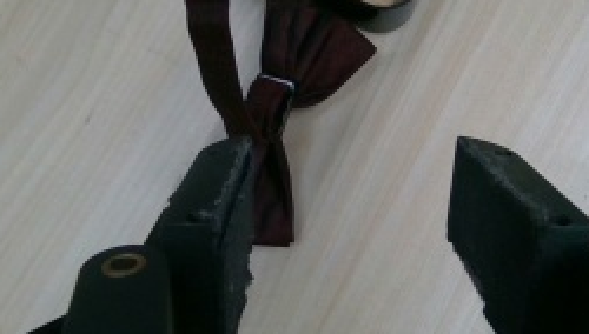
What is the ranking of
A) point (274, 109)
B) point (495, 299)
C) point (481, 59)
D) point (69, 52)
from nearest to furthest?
point (495, 299) < point (274, 109) < point (481, 59) < point (69, 52)

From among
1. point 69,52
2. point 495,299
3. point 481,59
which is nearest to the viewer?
point 495,299

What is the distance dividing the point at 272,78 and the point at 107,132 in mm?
93

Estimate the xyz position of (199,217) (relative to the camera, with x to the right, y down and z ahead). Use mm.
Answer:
(-14, 7, 75)

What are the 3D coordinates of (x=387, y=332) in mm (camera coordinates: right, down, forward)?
(43, 76, 236)

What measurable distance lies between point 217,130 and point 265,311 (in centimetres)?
9.0

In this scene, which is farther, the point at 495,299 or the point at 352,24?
the point at 352,24

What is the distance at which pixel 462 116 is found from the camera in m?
0.246

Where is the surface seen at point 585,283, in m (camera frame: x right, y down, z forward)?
(0.041, 0.016, 0.071)

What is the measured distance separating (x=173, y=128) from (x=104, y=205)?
0.051 m

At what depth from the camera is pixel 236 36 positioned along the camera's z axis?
26.3 cm

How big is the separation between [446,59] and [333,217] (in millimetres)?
96

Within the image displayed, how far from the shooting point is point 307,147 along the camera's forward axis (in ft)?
0.824

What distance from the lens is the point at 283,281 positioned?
0.800ft

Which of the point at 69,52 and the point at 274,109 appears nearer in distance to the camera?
the point at 274,109

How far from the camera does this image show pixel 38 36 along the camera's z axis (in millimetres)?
273

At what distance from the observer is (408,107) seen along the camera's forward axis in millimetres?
249

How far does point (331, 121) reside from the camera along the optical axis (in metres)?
0.252

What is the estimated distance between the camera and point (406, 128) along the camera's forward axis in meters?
0.248

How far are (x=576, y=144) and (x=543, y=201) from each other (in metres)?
0.191

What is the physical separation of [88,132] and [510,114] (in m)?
0.211

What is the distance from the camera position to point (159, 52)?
26.5 cm

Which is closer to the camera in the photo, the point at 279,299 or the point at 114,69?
the point at 279,299
